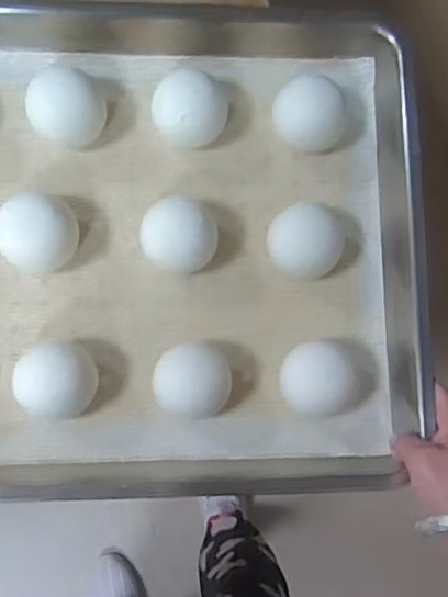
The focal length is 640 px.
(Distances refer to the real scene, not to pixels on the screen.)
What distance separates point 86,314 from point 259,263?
0.498ft

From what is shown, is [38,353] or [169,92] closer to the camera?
[38,353]

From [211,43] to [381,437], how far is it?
0.380 metres

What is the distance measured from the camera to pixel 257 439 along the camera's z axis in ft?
1.721

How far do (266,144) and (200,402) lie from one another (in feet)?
0.778

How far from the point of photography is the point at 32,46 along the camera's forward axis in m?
0.574

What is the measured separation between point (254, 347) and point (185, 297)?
72 mm

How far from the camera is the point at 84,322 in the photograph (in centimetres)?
51.9

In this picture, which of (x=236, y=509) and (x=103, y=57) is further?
(x=236, y=509)

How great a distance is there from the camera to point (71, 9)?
0.590 m

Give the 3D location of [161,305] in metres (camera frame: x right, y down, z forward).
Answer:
(-0.052, 0.006, 0.536)

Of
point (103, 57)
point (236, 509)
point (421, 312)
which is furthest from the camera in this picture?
point (236, 509)

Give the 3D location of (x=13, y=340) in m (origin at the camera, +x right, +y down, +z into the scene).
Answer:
(-0.172, 0.035, 0.521)

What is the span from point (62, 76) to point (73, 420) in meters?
0.274

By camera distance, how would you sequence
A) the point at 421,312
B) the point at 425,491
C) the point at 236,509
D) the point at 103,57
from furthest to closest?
the point at 236,509
the point at 103,57
the point at 421,312
the point at 425,491

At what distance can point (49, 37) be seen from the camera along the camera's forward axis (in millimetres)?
578

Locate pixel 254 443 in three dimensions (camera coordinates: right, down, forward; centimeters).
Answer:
(2.5, 12.1, 52.3)

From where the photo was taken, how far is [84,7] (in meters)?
0.592

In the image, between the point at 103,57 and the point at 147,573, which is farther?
the point at 147,573

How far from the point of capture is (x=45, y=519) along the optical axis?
126.2cm

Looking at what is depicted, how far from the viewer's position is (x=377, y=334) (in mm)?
535

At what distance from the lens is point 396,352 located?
20.89 inches

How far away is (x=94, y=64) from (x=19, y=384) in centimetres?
28.1
